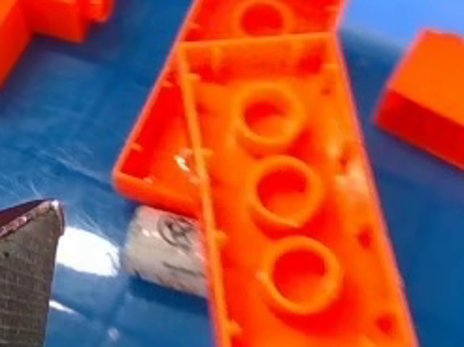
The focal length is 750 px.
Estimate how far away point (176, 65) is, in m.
0.148
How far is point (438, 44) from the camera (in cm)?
16.0
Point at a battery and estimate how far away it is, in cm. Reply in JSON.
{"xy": [168, 249], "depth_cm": 14.4}
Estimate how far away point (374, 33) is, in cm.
17.8
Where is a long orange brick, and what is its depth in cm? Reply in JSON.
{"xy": [289, 206], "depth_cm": 13.2}
